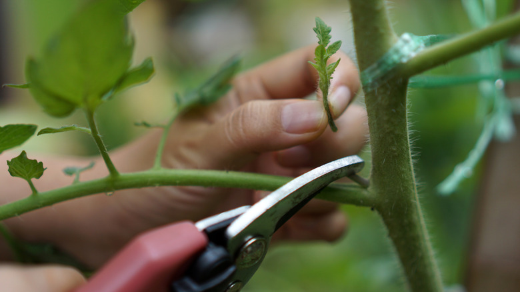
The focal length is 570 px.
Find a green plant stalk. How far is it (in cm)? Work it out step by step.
Location: (101, 144)
Edges: (86, 110), (115, 177)
Apparent size = √((115 - 86)² + (177 - 110)²) = 73 px
Real size ≈ 2.5 cm
Depth = focal length × real size / apparent size = 570 × 2.5 / 73 = 19.5 cm
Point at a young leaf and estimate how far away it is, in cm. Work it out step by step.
Location: (323, 67)
Edges: (322, 20), (333, 131)
Apparent size = √((333 - 322)² + (131 - 20)²) = 112 px
Real size ≈ 3.8 cm
Depth = focal length × real size / apparent size = 570 × 3.8 / 112 = 19.3 cm
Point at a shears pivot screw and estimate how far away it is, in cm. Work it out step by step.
Location: (251, 252)
Edges: (237, 267), (265, 239)
Apparent size = √((265 - 237)² + (267 - 239)²) = 40 px
Real size ≈ 1.5 cm
Depth = focal length × real size / apparent size = 570 × 1.5 / 40 = 21.4 cm
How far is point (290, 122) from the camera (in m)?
0.24
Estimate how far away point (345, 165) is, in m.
0.22
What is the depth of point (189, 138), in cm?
30.7
